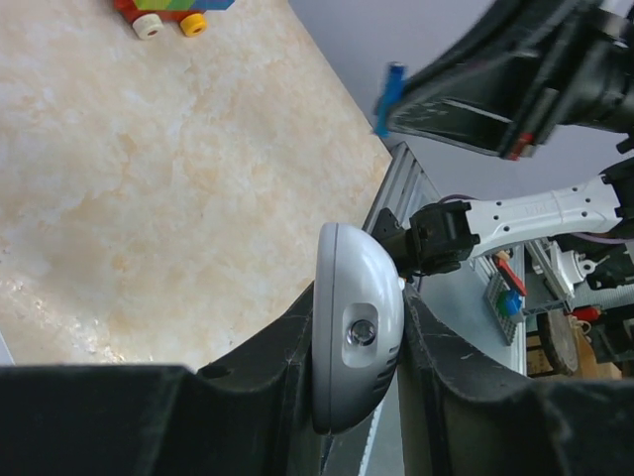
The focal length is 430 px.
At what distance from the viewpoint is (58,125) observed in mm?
362

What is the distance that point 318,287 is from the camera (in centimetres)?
8.8

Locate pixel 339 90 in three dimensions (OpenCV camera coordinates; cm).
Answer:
(3.9, -25.1, 72.9)

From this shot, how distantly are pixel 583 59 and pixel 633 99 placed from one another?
0.079m

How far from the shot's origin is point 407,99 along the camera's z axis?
243 mm

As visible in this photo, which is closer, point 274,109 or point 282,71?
point 274,109

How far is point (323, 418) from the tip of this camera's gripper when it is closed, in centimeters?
6.6

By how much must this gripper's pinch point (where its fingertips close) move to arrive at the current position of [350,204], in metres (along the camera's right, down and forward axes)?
(0.036, -0.069, 0.495)

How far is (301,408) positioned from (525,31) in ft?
0.772

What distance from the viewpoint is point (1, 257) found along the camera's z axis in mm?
306

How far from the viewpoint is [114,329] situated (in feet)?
1.125

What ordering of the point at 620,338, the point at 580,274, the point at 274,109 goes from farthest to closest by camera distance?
the point at 620,338 → the point at 580,274 → the point at 274,109

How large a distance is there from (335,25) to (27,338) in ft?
2.183

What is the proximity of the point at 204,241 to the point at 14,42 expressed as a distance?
0.703 ft

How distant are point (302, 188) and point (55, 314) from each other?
1.060 feet

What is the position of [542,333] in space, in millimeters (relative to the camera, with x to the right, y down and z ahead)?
(970, 412, 1746)

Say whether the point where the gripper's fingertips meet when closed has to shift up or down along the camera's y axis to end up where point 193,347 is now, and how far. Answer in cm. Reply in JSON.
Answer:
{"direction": "down", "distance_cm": 7.6}

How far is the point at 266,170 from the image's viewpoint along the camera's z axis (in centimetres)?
53.0

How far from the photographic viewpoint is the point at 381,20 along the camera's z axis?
0.717 metres

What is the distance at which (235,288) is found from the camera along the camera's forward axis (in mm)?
439

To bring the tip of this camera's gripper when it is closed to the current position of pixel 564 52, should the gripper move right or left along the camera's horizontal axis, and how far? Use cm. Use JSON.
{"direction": "right", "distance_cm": 12.5}

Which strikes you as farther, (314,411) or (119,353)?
(119,353)

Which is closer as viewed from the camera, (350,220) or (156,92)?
(156,92)

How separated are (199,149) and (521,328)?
35.51 inches

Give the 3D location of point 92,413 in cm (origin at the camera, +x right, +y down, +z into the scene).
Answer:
(-1.7, 1.3, 3.4)

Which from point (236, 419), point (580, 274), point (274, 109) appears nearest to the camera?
point (236, 419)

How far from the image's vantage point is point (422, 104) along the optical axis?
0.803 ft
